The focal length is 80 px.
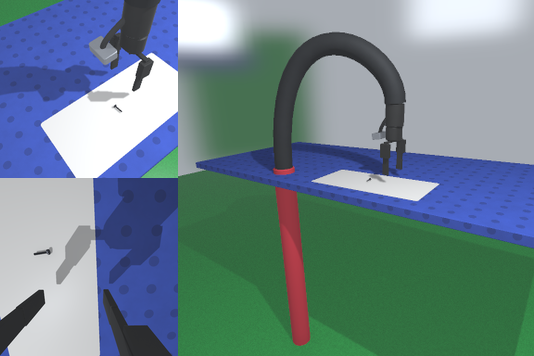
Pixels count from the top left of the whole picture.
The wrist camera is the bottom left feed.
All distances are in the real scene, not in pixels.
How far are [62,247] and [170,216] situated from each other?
198mm

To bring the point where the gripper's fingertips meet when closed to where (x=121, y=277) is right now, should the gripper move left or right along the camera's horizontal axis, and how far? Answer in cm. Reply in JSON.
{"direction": "right", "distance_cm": 8.7}

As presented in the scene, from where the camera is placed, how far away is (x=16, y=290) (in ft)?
0.50

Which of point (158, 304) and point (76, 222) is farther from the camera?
point (158, 304)

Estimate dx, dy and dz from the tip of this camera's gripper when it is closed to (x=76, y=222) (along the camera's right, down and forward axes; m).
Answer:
(0.001, -0.124, 0.015)

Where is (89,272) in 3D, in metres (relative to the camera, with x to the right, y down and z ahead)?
(0.000, 0.011, 0.150)

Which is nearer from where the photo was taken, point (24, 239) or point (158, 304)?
point (24, 239)

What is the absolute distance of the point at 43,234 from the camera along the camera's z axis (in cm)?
13.9

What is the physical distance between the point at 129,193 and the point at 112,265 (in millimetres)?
124

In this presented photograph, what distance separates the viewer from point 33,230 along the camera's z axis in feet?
0.45

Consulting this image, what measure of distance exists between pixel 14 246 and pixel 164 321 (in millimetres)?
334

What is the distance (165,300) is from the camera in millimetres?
162

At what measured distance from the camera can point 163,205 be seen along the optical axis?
13.6 cm

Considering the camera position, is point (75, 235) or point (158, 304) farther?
point (158, 304)

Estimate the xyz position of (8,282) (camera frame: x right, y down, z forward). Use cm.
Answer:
(-15.5, 2.9, 15.0)

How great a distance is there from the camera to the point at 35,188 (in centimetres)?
12.9

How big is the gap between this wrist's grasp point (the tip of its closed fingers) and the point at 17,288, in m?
0.12

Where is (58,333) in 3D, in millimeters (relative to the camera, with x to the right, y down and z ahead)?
(-64, 142, 168)

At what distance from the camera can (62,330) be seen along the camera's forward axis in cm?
16.7

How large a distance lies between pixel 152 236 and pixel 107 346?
24.5cm

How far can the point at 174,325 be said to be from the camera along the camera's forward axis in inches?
6.71

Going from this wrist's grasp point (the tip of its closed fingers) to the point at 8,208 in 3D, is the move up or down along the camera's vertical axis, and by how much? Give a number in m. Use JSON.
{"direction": "up", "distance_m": 0.143}

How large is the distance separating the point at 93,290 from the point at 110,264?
0.06 meters

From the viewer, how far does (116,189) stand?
13.1 cm

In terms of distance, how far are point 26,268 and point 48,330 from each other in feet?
0.45
